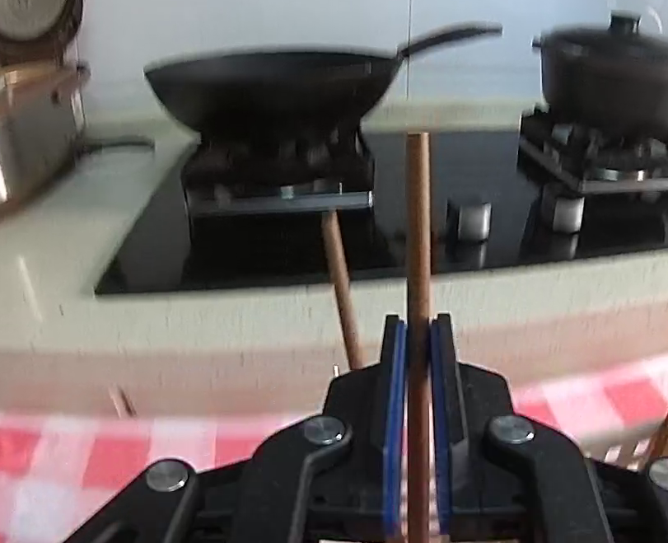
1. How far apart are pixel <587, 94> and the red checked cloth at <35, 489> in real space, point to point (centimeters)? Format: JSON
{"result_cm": 71.2}
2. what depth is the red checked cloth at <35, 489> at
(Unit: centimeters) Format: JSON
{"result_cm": 33.9}
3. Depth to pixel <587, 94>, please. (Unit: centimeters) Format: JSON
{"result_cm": 53.7}
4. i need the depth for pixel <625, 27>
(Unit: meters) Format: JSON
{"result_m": 0.526}
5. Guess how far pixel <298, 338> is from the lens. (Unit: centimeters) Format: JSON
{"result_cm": 36.4}
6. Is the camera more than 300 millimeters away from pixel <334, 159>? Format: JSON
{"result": true}
